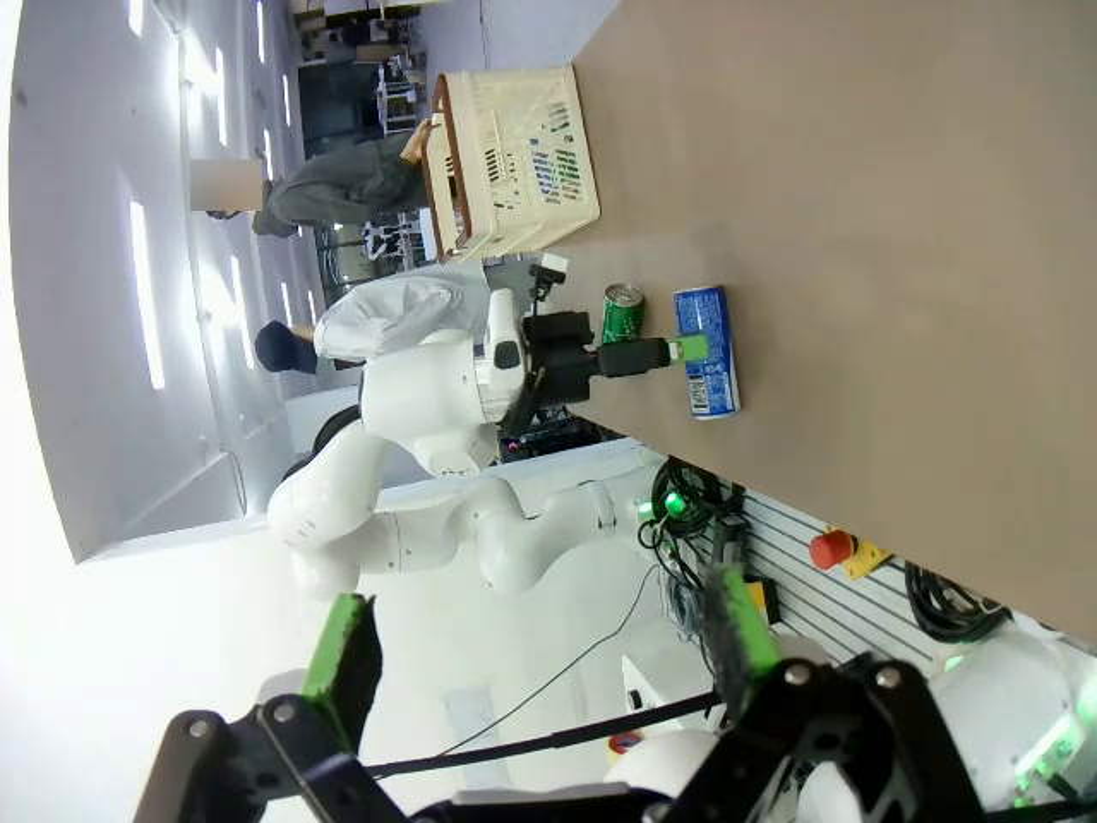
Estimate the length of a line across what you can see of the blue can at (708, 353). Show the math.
Real size ~ 13.3 cm
Opposite edges: (698, 288), (718, 416)
Apparent size = sqrt((718 - 698)**2 + (416 - 288)**2) = 130 px
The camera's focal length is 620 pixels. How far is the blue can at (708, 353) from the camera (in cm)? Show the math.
Depth = focal length * real size / apparent size = 620 * 13.3 / 130 = 63.4 cm
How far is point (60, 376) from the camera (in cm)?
182.0
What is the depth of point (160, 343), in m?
2.742
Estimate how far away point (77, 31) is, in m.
1.811
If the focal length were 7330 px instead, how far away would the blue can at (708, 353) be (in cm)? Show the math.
Depth = focal length * real size / apparent size = 7330 * 13.3 / 130 = 749.9 cm
